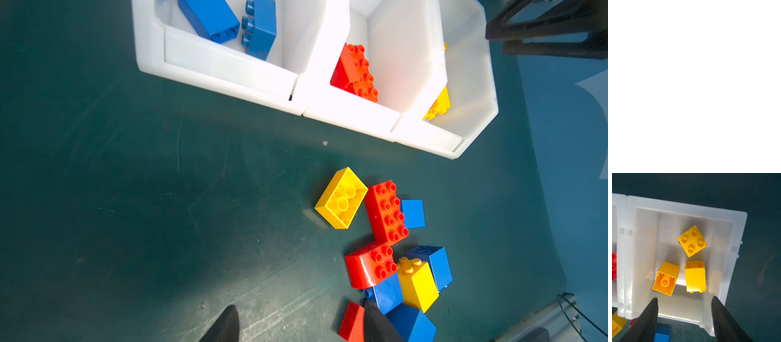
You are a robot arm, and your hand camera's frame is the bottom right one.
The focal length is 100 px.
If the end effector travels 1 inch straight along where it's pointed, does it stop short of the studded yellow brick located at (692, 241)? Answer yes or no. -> yes
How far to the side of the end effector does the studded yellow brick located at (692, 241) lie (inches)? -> 0.6 inches to the right
